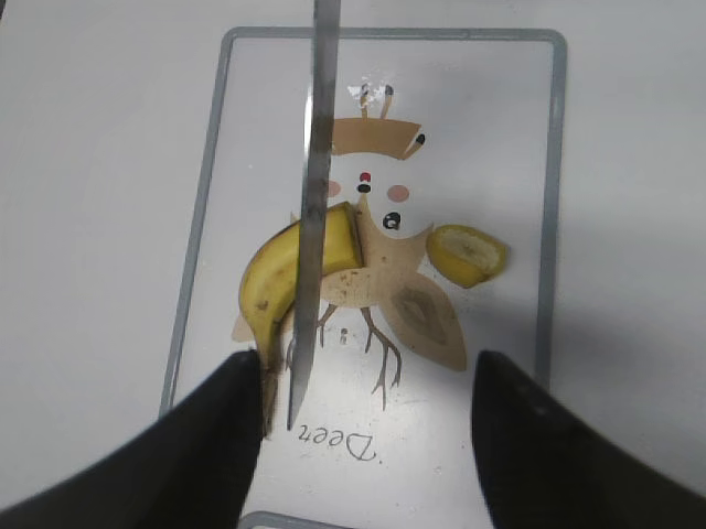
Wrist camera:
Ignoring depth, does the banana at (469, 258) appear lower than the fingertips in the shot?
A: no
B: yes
A: no
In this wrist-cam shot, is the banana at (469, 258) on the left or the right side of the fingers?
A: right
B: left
A: right
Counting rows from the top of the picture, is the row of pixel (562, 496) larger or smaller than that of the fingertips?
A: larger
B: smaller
A: larger
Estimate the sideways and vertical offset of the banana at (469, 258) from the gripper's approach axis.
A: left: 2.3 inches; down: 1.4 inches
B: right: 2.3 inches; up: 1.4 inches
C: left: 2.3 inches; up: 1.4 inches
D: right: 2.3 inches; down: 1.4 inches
D: right: 2.3 inches; down: 1.4 inches
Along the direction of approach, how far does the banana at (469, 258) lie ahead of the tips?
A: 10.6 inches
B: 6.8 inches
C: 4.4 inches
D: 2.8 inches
B: 6.8 inches
